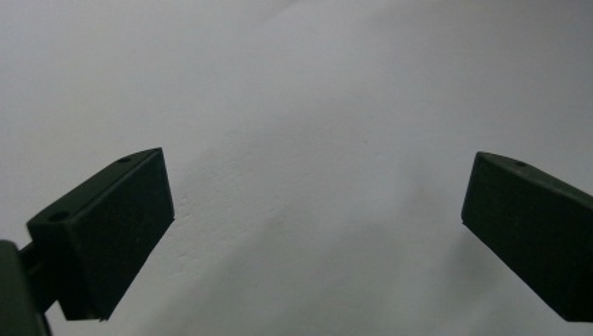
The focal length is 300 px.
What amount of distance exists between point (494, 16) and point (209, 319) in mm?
219

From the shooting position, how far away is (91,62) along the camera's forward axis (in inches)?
8.19

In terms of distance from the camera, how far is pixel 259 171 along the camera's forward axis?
5.78 inches

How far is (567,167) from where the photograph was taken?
127 mm

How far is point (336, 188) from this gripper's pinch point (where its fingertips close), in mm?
28

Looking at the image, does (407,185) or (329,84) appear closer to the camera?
(407,185)

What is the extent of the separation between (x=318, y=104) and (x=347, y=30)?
61 millimetres

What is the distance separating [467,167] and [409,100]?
0.147 feet

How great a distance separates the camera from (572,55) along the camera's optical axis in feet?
0.509

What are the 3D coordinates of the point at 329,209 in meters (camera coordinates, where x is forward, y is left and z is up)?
(0.133, -0.014, -0.018)

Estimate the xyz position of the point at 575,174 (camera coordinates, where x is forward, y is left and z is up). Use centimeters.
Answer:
(12.5, -11.6, -0.2)

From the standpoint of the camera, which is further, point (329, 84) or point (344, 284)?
point (329, 84)

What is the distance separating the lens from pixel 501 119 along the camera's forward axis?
0.143 meters

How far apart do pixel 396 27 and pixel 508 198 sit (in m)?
0.147

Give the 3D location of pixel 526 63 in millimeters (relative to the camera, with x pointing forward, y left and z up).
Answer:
(157, -120, 54)

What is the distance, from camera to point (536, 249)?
0.064m

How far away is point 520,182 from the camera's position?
6.5 cm

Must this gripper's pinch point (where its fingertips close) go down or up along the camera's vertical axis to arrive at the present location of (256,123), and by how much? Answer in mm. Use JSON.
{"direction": "up", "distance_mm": 25}

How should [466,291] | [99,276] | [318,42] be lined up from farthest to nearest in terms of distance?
[318,42]
[466,291]
[99,276]

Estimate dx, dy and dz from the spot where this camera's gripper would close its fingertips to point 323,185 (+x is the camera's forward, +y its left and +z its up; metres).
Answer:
(0.027, -0.002, -0.006)

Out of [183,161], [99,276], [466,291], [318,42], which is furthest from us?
[318,42]

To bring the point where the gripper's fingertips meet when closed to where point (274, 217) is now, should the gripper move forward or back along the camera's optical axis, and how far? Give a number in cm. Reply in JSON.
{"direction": "forward", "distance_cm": 2.3}

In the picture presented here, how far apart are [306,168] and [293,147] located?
14mm

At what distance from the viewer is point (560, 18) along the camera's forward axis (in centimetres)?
16.9

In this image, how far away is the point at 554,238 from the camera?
2.37 inches

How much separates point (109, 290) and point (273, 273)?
0.067 metres

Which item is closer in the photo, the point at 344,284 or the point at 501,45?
the point at 344,284
